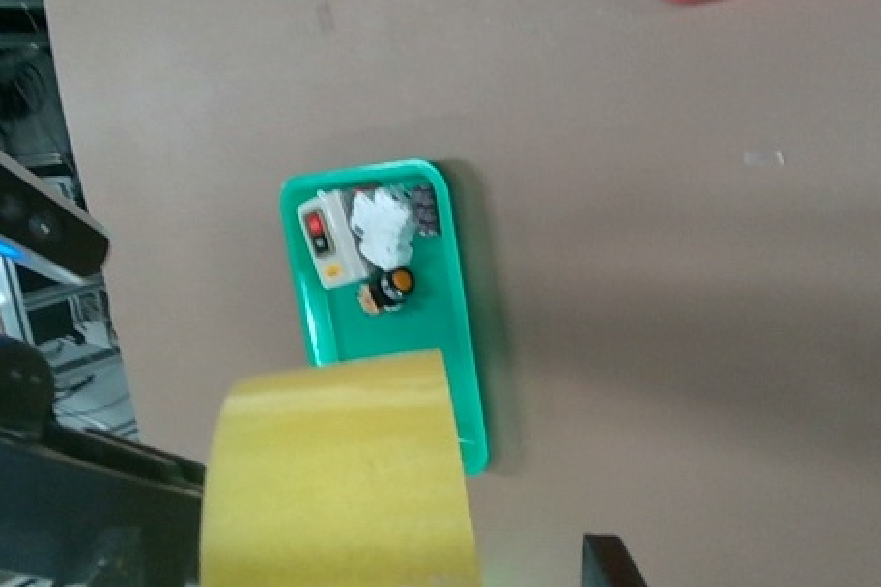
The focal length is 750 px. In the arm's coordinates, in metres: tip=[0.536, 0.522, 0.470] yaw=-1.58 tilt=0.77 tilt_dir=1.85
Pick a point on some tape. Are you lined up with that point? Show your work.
Tape: pixel (342, 586)
Where the gripper would land if it went straight down: (369, 551)
Offset right in the picture ≈ 0.017 m (as if seen from straight overhead; perspective puts the point's pixel left of the landing spot)
Offset up in the picture ≈ 0.014 m (as if seen from straight overhead; perspective puts the point's pixel below the landing spot)
Picture right, in the arm's axes = (cos(yaw), sin(yaw)) = (cos(-1.58), sin(-1.58)) = (-0.009, -1.000)
Picture up, in the arm's axes = (-sin(yaw), cos(yaw)) = (1.000, -0.009)
Move = offset right * picture right + offset up * picture up = 0.017 * (-0.009, -1.000) + 0.014 * (1.000, -0.009) = (0.014, -0.017) m
Goal = tip + move = (0.536, 0.522) + (0.014, -0.017) = (0.550, 0.505) m
Distance to move = sqrt(0.014^2 + (-0.017)^2) = 0.022 m
Lined up (within 0.02 m)? 0.022 >= 0.02, so no
